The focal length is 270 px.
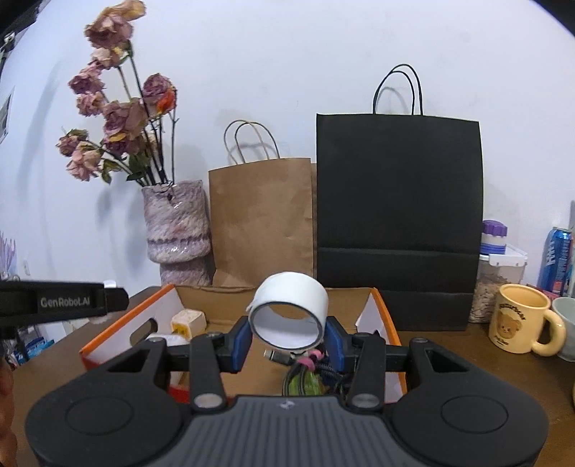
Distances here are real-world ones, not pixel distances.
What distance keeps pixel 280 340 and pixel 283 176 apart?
0.34m

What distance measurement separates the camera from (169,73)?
1.563 ft

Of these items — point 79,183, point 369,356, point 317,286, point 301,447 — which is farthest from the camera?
point 79,183

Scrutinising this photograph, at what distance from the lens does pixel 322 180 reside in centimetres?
37.1

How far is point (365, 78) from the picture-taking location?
0.40 m

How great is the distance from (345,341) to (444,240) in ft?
1.03

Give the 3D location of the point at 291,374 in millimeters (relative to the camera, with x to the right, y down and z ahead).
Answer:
(3, 111, 242)

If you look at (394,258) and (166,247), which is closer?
(394,258)

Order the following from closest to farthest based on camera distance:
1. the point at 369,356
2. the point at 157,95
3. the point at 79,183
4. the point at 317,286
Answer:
the point at 369,356, the point at 317,286, the point at 157,95, the point at 79,183

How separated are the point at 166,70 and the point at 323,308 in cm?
67.0

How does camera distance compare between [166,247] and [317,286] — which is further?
[166,247]

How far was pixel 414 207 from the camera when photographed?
0.34m

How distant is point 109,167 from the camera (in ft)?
1.35

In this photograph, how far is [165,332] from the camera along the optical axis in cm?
36.7

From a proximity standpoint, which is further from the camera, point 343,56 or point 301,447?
point 343,56

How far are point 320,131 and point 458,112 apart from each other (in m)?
0.29

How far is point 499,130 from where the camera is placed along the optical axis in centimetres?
35.2

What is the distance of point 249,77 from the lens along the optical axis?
44.6 cm

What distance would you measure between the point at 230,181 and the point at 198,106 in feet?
0.69

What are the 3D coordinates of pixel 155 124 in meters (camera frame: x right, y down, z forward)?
(-0.221, -0.224, 0.362)

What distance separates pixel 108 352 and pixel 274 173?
36.9cm

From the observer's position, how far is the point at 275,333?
0.474 feet

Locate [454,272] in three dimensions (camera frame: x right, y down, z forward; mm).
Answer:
(247, 19, 344)
